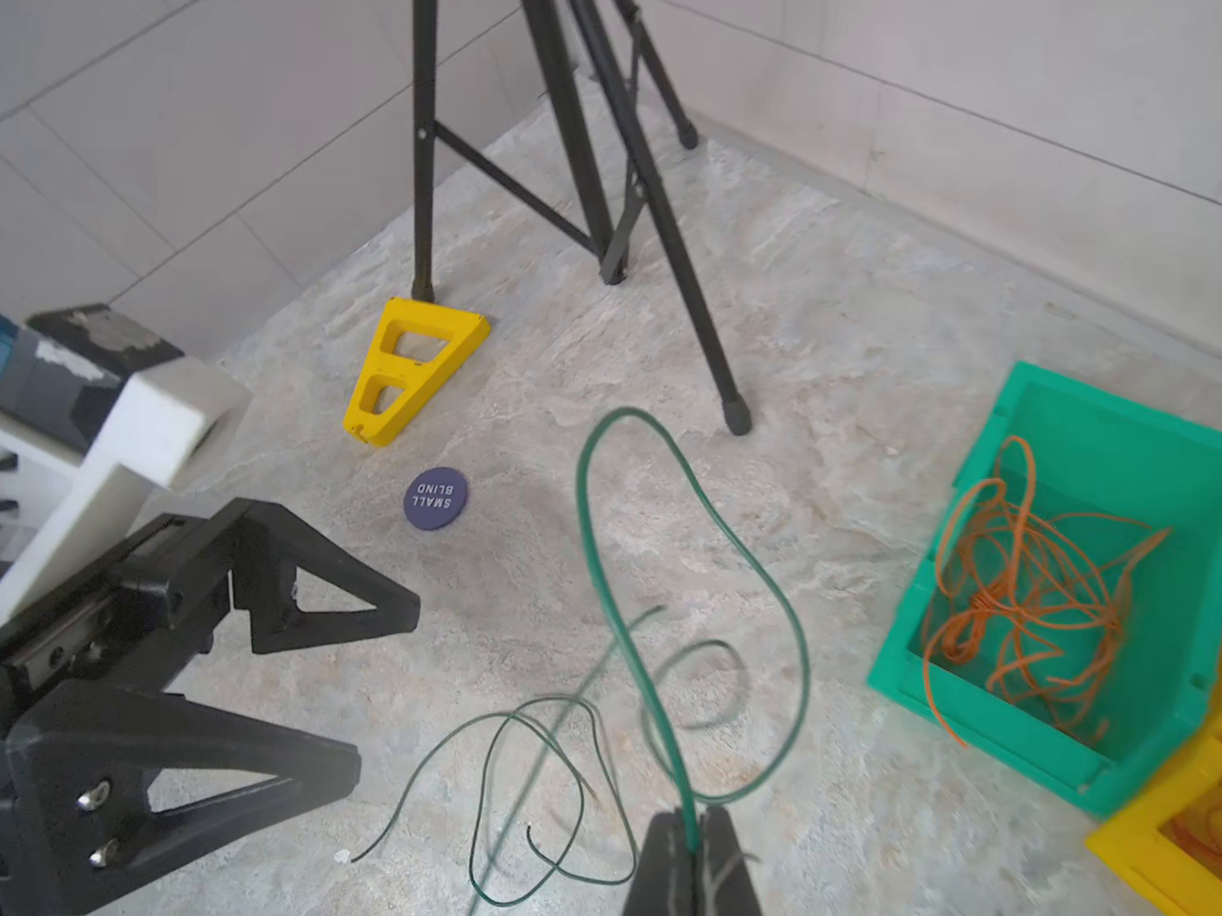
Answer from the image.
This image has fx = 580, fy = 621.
Input: Before I do anything, I need to know how wide the purple disc is.
[A] 51 millimetres
[B] 29 millimetres
Output: [A]
Input: Which is nearer to us in this shot, the yellow triangular wedge or the green bin?
[A] the yellow triangular wedge
[B] the green bin
Output: [B]
